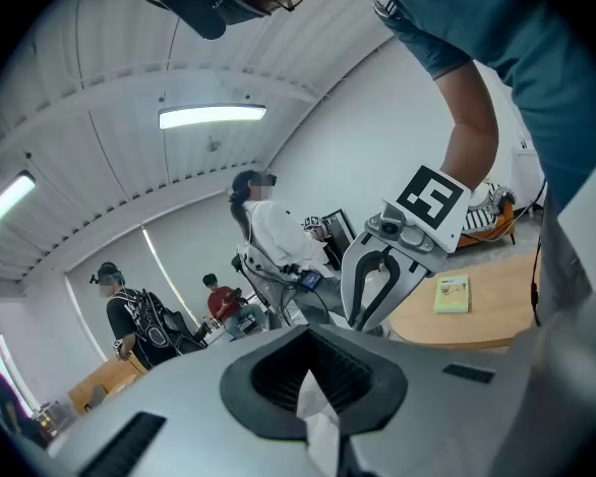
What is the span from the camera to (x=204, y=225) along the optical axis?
250.2cm

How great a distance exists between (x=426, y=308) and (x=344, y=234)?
6.292 feet

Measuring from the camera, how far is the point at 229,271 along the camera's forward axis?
8.361ft

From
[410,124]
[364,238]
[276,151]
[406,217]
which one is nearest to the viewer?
[406,217]

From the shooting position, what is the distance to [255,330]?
220.9 cm

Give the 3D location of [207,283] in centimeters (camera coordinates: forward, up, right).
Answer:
(198.8, -63.2, -129.6)

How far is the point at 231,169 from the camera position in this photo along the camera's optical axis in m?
2.77

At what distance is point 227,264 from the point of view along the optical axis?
2.56 m

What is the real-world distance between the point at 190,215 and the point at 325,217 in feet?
7.73

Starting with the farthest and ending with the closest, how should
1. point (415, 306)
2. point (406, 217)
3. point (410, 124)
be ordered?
point (410, 124) > point (415, 306) > point (406, 217)

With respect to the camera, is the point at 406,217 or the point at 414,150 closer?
the point at 406,217

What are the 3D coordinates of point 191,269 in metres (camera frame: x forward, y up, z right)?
(2.229, -0.486, -1.750)

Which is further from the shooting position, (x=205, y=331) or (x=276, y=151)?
(x=276, y=151)

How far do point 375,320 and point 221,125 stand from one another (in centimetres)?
250.2

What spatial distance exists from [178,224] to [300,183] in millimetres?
2289

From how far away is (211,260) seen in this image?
7.966 ft

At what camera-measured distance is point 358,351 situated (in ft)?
0.22

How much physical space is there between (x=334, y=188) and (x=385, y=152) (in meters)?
0.96

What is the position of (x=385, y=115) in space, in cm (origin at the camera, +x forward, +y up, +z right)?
(151.7, 160.5, 111.0)

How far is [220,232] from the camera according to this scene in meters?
2.62

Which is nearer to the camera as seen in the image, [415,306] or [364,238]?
[364,238]

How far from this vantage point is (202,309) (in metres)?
2.15

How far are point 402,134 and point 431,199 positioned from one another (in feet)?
7.33
